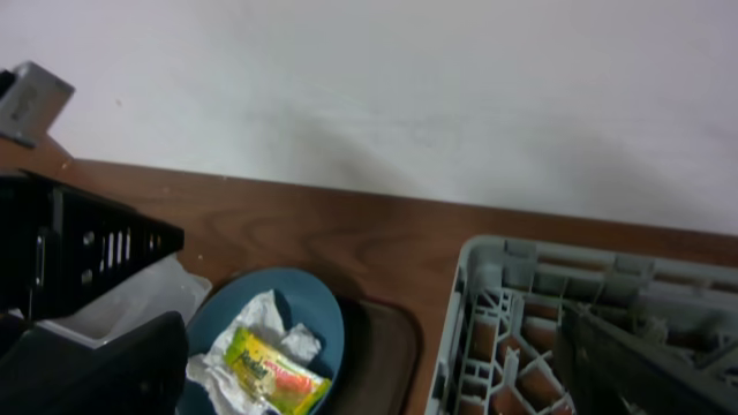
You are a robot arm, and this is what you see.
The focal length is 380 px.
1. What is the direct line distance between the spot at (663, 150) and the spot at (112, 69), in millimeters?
749
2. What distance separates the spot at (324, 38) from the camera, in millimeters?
411
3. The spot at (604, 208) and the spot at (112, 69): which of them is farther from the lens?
spot at (112, 69)
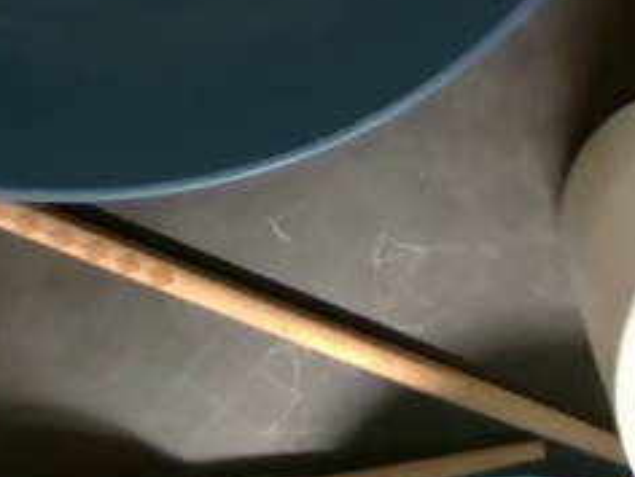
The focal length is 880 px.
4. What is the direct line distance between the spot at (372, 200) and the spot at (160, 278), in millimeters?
49
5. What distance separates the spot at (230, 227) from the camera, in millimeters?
205
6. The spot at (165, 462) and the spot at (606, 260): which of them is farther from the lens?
spot at (165, 462)
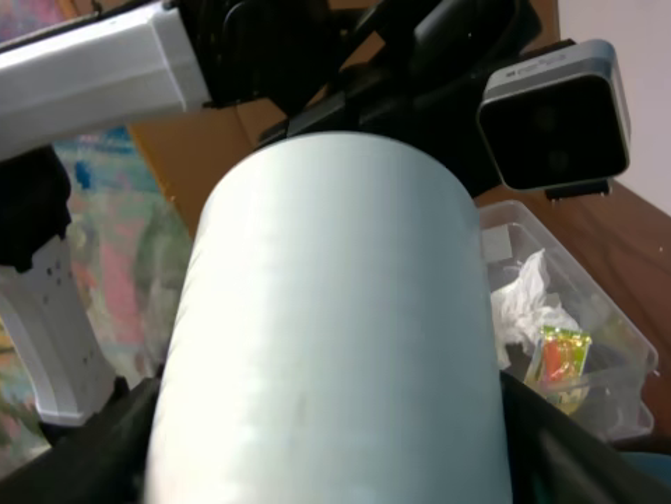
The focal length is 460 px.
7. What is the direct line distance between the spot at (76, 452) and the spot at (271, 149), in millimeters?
64
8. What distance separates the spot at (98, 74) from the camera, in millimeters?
236
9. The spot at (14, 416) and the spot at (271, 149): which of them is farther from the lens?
spot at (14, 416)
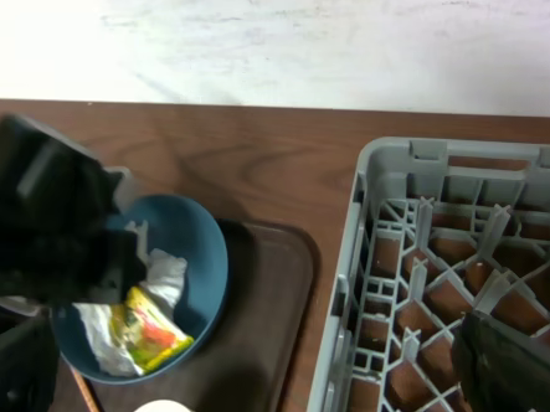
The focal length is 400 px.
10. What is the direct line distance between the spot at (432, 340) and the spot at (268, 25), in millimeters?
351
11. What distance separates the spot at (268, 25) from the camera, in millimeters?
435
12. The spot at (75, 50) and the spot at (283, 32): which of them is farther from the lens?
spot at (75, 50)
